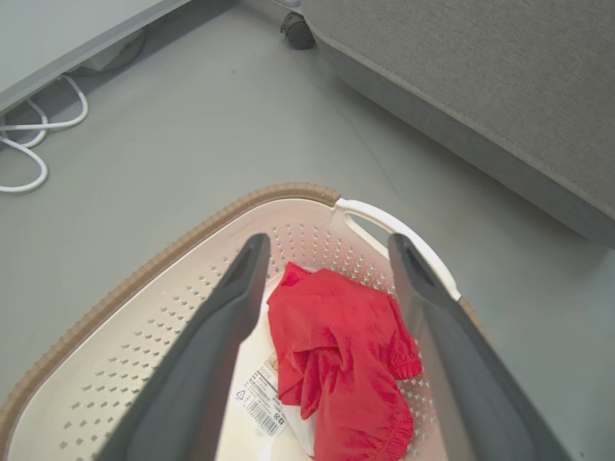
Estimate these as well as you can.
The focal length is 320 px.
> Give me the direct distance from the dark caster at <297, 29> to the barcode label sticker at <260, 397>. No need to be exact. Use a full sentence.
The actual distance between the dark caster at <297, 29> and the barcode label sticker at <260, 397> is close to 0.55 m.
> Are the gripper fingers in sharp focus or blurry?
Blurry
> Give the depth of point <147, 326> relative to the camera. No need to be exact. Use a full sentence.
The distance between the lens and point <147, 326> is 0.26 m.
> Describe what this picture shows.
Two gripper fingers are held over a pale perforated basket with a crumpled red cloth item in it, on a grey floor near a grey fabric-covered piece of furniture.
